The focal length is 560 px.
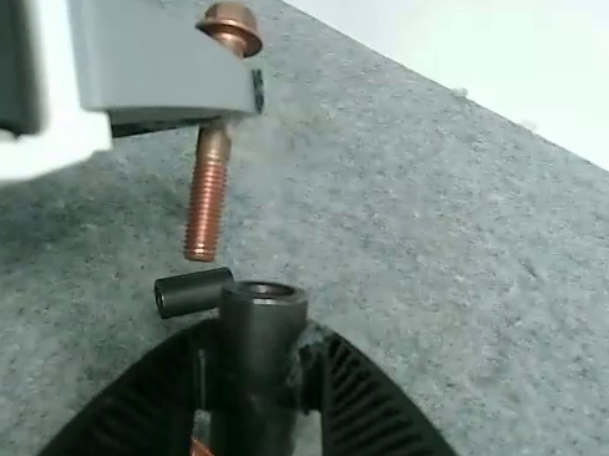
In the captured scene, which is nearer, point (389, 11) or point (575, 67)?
point (575, 67)

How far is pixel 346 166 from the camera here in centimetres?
36.0

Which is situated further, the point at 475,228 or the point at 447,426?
the point at 475,228

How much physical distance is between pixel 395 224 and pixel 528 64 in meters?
0.204

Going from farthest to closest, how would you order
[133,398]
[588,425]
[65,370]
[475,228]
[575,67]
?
[575,67] > [475,228] > [588,425] > [65,370] > [133,398]

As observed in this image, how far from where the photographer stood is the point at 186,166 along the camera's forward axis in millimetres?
326

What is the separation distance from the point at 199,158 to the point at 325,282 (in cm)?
14.3

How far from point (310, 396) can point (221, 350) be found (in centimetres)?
2.1

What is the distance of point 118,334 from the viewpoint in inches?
9.08

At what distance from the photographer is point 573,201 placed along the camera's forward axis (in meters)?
0.381

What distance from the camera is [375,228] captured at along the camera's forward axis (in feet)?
1.040

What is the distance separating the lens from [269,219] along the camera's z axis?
304 millimetres

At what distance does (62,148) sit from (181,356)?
0.046 m

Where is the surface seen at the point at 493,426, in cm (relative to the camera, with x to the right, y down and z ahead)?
(7.8, 8.2, 23.4)

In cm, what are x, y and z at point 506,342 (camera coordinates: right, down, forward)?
(9.6, 5.4, 27.1)

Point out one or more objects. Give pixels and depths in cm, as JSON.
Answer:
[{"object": "sleeve", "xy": [263, 310], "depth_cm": 11.7}]

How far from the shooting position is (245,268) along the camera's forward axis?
0.273 m

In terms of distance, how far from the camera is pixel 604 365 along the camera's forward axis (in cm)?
27.3
